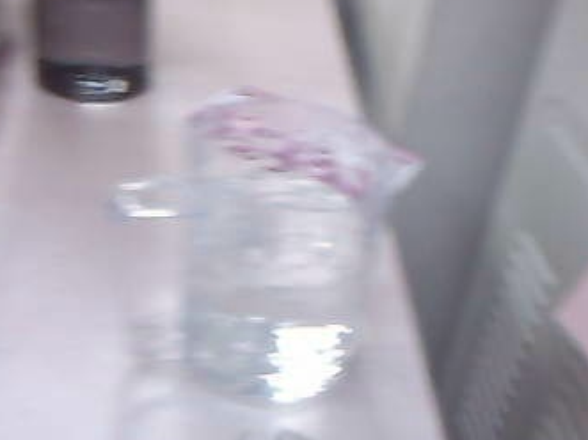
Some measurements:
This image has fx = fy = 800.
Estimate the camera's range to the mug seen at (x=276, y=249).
27.7 cm or so.
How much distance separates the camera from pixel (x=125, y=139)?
The camera is 46.3 cm from pixel (x=125, y=139).
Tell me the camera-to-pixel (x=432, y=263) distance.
That's 61.2 cm.
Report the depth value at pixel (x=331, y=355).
Pixel (x=331, y=355) sits about 32.7 cm away.
